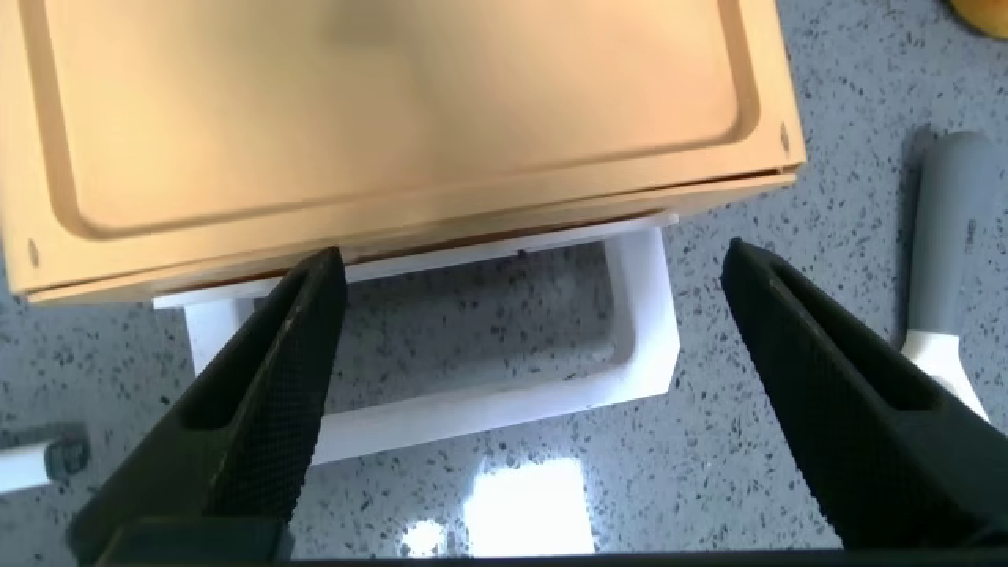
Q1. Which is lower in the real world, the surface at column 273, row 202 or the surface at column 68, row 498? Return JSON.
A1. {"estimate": "surface at column 68, row 498"}

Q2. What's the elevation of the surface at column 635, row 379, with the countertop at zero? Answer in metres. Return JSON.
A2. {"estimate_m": 0.043}

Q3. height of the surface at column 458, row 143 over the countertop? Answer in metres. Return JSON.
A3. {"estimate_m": 0.074}

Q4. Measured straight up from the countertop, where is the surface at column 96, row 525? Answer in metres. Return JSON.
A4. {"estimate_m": 0.130}

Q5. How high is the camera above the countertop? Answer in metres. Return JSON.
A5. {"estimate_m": 0.197}

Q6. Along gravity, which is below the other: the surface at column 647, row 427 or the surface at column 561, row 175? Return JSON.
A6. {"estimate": "surface at column 647, row 427"}

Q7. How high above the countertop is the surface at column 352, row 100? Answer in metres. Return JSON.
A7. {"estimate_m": 0.073}

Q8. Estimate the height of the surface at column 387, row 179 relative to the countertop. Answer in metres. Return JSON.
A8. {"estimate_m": 0.075}

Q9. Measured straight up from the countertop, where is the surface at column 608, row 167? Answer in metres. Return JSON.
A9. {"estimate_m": 0.077}

